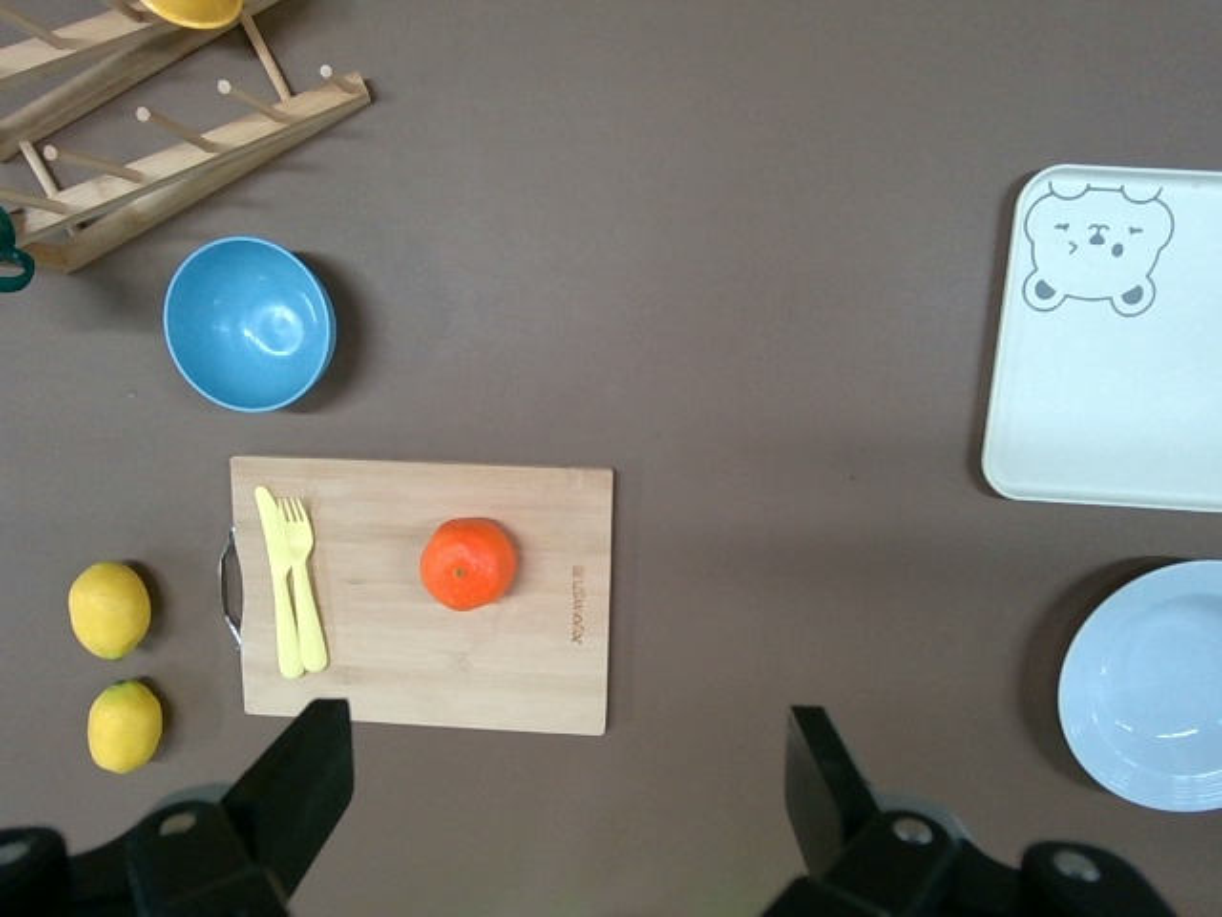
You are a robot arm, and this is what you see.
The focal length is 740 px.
* **the orange at pixel <468, 564> grip opening:** 7.9 cm
* **camera range to the wooden cutting board at pixel <421, 595>:** 64.2 cm
* **the pale lavender plate at pixel <1148, 688> depth estimate:** 63.0 cm
